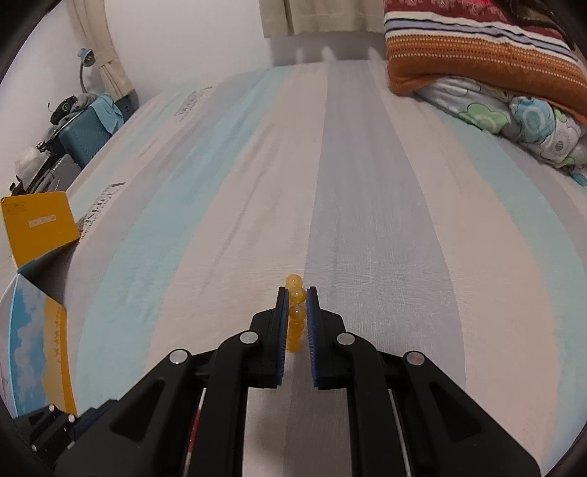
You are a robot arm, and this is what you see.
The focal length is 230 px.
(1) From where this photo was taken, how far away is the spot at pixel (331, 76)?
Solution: 60.6 centimeters
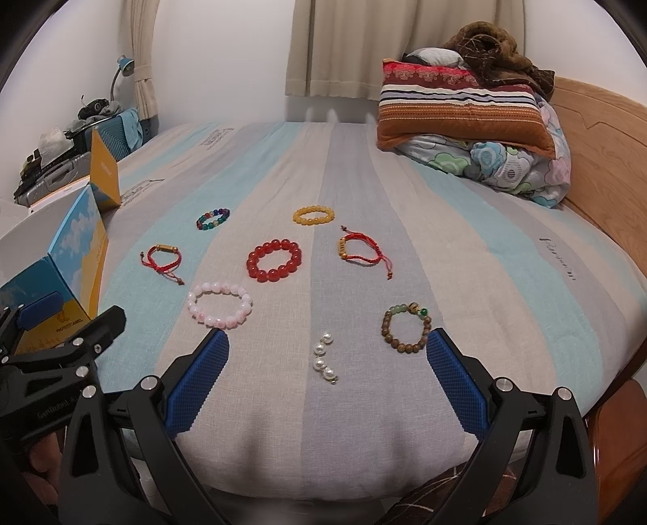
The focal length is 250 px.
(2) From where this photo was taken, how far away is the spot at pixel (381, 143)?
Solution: 86.3 centimeters
